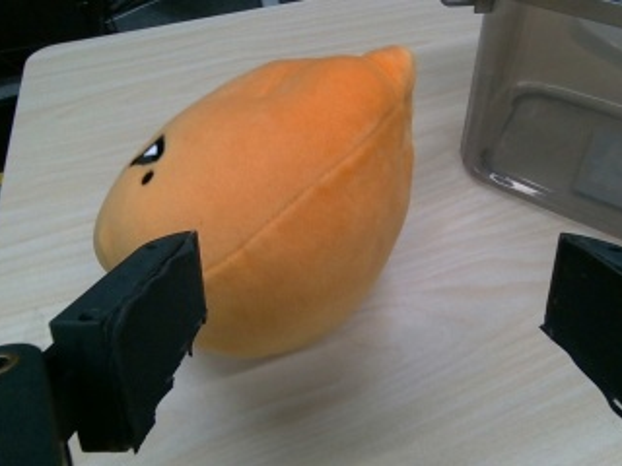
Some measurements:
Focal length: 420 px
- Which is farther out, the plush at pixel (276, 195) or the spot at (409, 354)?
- The spot at (409, 354)
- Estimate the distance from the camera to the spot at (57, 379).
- 2.5 inches
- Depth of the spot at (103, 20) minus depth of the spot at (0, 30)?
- 11.3 inches
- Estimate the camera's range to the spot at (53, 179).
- 11.7 inches
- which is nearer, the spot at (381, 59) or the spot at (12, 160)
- The spot at (381, 59)
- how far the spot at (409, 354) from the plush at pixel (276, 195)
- 4.7 inches
